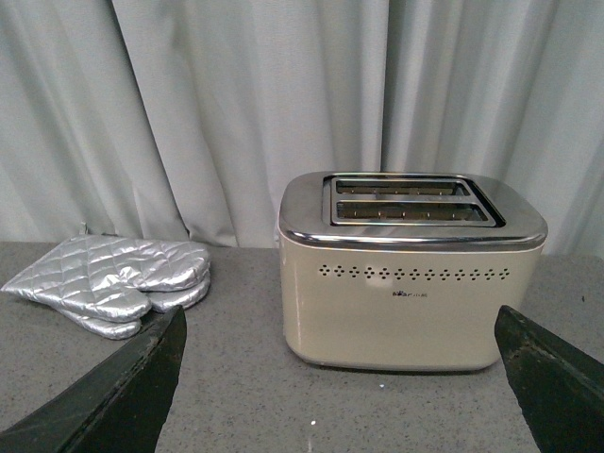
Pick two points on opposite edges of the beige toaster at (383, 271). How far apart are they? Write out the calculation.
True size ~ 23.2 cm
Opposite edges: (280, 269), (531, 274)
Size in pixels = sqrt((531 - 280)**2 + (274 - 269)**2) = 251 px
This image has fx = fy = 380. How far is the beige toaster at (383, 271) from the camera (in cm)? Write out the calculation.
Distance = focal length * true size / size in pixels = 380 * 23.2 / 251 = 35.1 cm
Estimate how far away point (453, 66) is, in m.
0.520
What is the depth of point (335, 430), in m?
0.360
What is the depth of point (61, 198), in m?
0.611
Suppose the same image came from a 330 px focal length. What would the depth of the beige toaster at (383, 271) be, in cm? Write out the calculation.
Distance = focal length * true size / size in pixels = 330 * 23.2 / 251 = 30.5 cm
